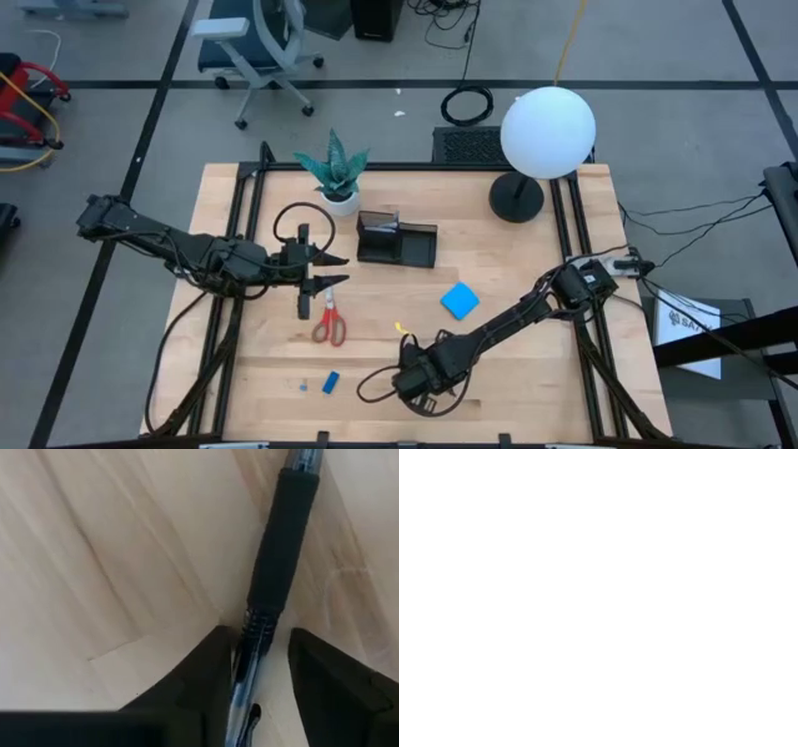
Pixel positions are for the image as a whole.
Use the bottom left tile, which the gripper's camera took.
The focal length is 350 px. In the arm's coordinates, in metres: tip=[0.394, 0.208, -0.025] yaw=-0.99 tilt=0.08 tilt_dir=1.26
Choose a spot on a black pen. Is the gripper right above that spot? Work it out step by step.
Black pen: pixel (279, 538)
Where the gripper would land: (258, 639)
Error right in the picture: about 0.002 m
Error up in the picture: about 0.037 m
Picture right, in the arm's axes = (cos(yaw), sin(yaw)) = (cos(-0.99), sin(-0.99)) = (0.549, -0.836)
Picture up, in the arm's axes = (-sin(yaw), cos(yaw)) = (0.836, 0.549)
Move = error right * picture right + error up * picture up = 0.002 * (0.549, -0.836) + 0.037 * (0.836, 0.549) = (0.032, 0.019) m
Target = tip + move = (0.394, 0.208) + (0.032, 0.019) = (0.426, 0.227) m
Distance to move = sqrt(0.032^2 + 0.019^2) = 0.037 m
Lined up (within 0.02 m)? 0.037 >= 0.02, so no
